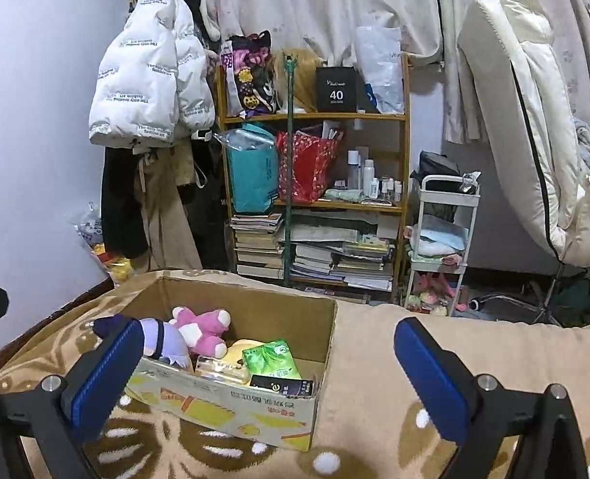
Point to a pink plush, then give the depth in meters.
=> (201, 323), 0.35 m
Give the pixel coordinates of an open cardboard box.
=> (251, 415)
